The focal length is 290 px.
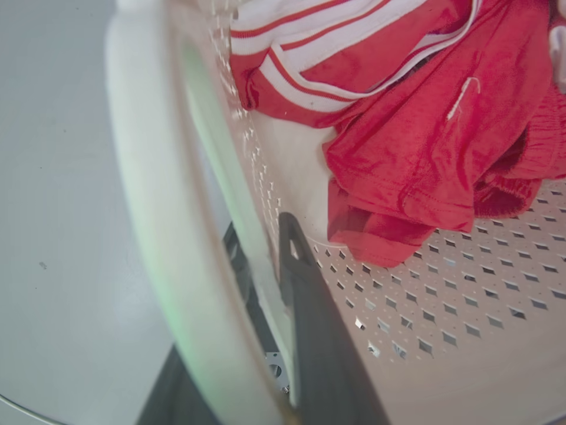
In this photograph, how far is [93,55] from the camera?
14.23 inches

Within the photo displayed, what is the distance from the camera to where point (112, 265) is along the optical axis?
446mm

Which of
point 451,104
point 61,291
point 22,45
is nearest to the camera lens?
point 451,104

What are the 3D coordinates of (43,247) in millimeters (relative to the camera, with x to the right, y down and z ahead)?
(-374, 55, 432)

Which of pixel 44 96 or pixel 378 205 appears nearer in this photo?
pixel 378 205

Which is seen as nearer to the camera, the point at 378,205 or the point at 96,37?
the point at 378,205

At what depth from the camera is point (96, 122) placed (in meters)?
0.390

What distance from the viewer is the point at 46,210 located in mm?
418

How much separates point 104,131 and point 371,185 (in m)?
0.371

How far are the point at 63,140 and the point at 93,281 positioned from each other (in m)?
0.220

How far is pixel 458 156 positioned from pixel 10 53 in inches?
21.26

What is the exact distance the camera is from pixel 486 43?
0.217 metres

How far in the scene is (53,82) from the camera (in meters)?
0.365

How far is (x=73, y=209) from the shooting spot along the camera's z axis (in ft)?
1.387

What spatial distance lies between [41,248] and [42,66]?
0.269m

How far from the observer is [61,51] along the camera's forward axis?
0.355 meters

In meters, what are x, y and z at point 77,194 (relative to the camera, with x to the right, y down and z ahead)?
(-0.308, -0.027, 0.417)

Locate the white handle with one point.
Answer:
[148,177]
